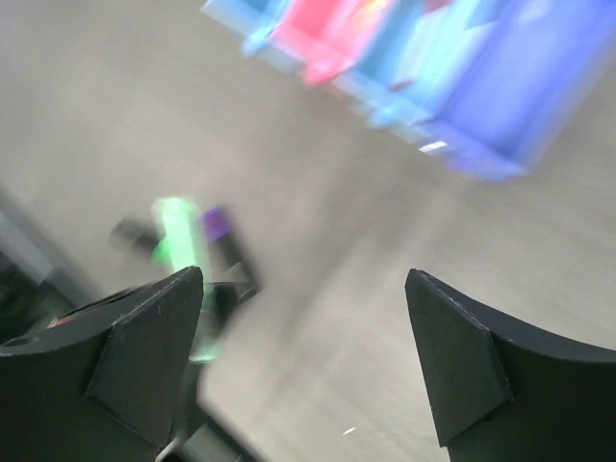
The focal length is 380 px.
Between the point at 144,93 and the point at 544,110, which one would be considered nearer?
the point at 544,110

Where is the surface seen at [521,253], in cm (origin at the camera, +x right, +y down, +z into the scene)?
(18.5, 2.0, 32.7)

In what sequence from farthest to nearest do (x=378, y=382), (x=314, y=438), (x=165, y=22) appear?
1. (x=165, y=22)
2. (x=314, y=438)
3. (x=378, y=382)

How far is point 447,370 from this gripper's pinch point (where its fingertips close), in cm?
6.4

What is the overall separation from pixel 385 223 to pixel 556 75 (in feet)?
0.622

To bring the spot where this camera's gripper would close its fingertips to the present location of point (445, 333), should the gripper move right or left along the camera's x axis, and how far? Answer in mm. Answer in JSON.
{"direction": "right", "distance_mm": 41}

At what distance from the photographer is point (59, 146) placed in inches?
19.79

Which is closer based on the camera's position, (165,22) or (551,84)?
(551,84)

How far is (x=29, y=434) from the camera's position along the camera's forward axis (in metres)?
0.062

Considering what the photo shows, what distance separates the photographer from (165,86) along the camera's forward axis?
444mm

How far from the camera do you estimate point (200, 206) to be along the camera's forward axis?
43.2 centimetres

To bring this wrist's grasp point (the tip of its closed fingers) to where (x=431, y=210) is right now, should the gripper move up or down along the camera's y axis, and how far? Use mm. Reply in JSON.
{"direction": "up", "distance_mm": 37}

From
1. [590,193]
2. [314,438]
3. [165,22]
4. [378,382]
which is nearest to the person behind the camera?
[590,193]

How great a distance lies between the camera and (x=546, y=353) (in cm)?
6.5

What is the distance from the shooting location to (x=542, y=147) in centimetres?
31.9

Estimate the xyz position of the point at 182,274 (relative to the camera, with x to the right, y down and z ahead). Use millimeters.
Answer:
(-44, 15, 131)

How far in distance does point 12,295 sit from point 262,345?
344 mm

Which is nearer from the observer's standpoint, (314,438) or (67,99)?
(314,438)

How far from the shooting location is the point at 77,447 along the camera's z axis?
7.4cm

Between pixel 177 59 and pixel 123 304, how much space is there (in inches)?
16.34

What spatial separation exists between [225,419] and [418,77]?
1.368 feet

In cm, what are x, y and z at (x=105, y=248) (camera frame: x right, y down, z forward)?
(-26.3, 2.3, 48.2)

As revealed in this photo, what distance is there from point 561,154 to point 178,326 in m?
0.333

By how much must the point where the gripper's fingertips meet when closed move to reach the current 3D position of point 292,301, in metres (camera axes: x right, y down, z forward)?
(-0.016, 0.057, 0.250)

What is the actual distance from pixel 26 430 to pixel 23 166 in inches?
23.58

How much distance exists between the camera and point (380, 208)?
1.200 feet

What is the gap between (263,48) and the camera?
1.313ft
